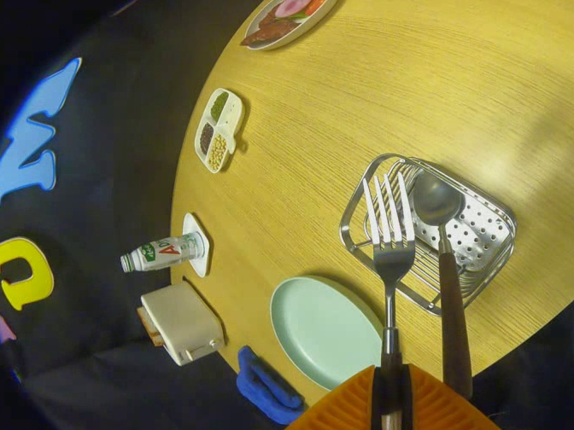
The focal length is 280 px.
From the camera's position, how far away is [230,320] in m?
0.589

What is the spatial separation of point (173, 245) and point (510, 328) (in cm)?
60.4

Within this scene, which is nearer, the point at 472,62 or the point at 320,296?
the point at 472,62

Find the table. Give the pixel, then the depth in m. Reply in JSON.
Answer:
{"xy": [480, 69], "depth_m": 0.181}

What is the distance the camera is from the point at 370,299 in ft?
0.939

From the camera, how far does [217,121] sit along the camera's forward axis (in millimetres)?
533

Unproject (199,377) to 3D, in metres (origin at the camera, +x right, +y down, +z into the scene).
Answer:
(-0.342, 0.550, 0.737)

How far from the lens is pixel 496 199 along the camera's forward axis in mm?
182

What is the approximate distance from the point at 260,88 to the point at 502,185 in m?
0.414

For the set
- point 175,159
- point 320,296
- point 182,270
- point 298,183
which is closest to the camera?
point 320,296

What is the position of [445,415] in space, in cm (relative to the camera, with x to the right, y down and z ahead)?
(4.9, 8.1, 6.2)

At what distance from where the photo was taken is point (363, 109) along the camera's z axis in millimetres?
281

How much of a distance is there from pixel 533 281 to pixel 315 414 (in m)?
0.208

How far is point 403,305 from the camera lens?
10.04 inches

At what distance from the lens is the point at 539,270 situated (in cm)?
15.1

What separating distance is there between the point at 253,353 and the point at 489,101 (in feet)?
1.999

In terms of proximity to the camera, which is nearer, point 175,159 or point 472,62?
point 472,62

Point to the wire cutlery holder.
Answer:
(430, 233)

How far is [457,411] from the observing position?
6.2 centimetres
